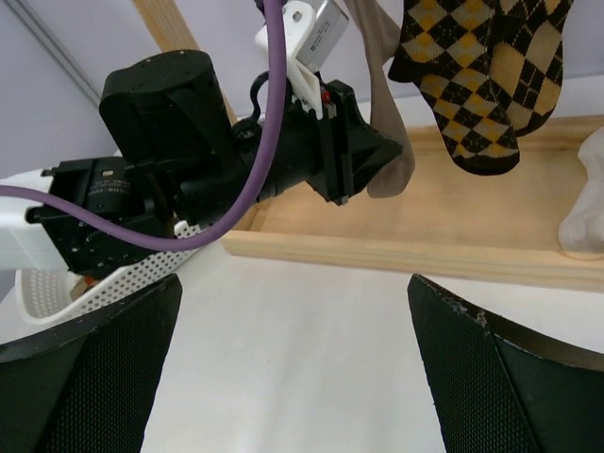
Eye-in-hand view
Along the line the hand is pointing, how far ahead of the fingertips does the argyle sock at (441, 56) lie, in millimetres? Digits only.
254

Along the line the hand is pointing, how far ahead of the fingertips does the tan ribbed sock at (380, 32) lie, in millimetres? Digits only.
258

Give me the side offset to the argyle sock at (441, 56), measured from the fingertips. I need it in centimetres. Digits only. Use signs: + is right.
+13

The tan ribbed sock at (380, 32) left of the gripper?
No.

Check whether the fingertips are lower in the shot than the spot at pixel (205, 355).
No.

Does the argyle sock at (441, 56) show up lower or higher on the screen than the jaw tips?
Higher.

